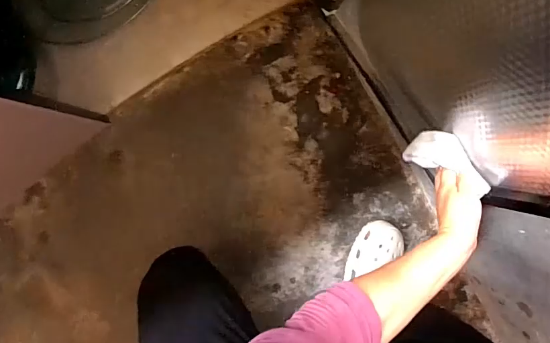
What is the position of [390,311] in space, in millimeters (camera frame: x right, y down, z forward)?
(114, 144, 390)

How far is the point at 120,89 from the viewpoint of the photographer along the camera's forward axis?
595 millimetres

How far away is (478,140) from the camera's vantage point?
0.49 m

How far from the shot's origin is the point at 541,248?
44.0cm

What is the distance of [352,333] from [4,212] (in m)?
0.72

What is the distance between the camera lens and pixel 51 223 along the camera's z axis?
0.71 meters

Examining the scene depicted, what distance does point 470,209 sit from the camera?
0.45m

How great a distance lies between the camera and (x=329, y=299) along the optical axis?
376 mm

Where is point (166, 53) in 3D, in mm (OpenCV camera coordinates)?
(-169, -177, 592)

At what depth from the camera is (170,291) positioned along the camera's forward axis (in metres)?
0.58

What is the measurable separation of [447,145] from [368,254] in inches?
11.02

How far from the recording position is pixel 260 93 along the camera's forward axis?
0.74 meters

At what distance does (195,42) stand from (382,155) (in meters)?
0.40

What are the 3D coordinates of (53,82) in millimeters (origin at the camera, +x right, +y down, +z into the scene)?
(-353, -140, 570)

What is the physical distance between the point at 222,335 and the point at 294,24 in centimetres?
54.9

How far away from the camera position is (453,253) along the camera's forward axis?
0.43 meters
